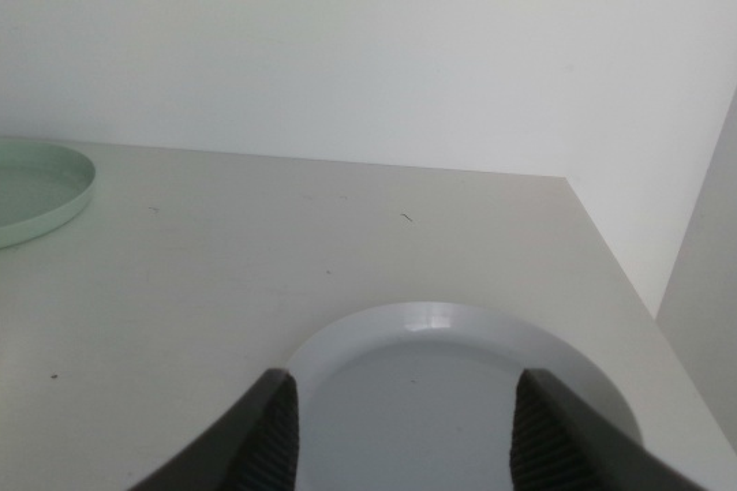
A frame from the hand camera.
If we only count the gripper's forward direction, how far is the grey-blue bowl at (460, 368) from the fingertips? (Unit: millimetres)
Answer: Along the gripper's pointing direction, the grey-blue bowl at (460, 368) lies ahead of the fingertips by 218 millimetres.
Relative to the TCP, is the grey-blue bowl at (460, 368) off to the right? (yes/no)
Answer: yes
